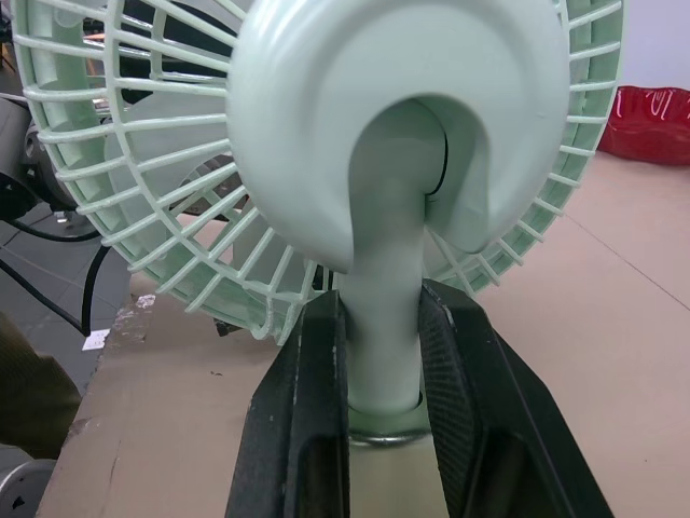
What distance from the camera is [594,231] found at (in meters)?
0.352

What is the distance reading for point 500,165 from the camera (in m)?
0.063

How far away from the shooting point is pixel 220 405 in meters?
0.225

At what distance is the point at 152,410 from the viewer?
0.735ft

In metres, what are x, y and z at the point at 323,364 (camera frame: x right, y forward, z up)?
(-0.004, 0.066, -0.016)

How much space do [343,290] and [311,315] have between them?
0.49 inches

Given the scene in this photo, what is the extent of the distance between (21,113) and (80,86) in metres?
0.227

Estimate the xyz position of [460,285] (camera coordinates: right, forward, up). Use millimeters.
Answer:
(32, 118, -7)

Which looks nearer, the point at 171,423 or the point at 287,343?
the point at 287,343

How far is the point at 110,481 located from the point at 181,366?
0.070 meters

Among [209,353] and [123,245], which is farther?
[209,353]

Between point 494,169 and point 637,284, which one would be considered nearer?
point 494,169

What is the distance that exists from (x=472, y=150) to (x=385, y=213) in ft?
0.060

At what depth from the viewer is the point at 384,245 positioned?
0.257 ft

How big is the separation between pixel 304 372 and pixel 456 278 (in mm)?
65

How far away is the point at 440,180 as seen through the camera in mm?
73

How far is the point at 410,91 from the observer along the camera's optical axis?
0.057 meters

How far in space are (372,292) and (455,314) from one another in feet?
0.061

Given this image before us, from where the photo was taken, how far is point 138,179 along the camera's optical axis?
89mm

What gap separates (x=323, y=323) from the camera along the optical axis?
0.073 m

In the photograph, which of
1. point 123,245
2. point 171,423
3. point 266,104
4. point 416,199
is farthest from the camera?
point 171,423

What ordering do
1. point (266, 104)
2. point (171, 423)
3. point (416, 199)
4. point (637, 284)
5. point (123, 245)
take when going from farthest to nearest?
point (637, 284) → point (171, 423) → point (123, 245) → point (416, 199) → point (266, 104)

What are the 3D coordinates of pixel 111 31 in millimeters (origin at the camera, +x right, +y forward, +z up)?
(-44, 78, 42)
